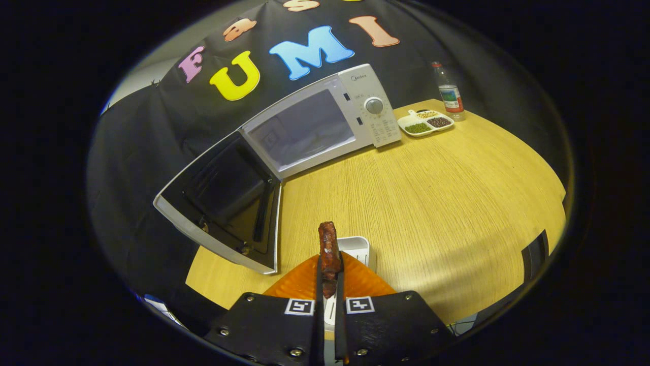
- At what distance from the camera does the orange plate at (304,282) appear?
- 0.092 metres
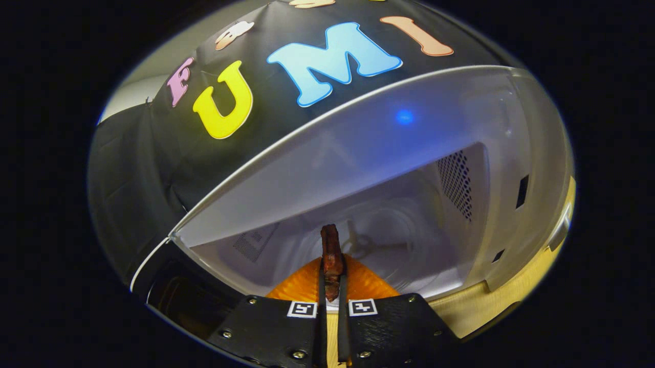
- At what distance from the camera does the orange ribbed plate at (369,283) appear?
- 0.089 metres
